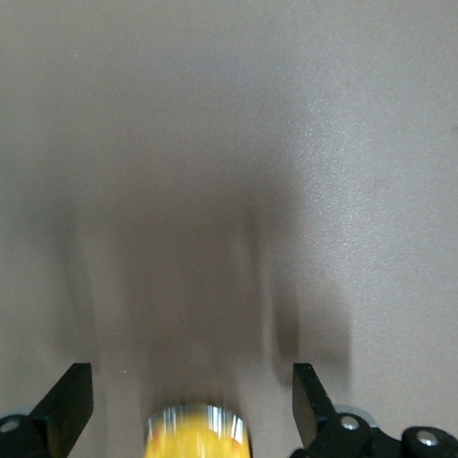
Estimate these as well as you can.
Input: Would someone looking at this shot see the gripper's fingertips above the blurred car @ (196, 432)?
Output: Yes.
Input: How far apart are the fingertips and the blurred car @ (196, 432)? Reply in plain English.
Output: Right now, the blurred car @ (196, 432) is 24 millimeters from the gripper tips.
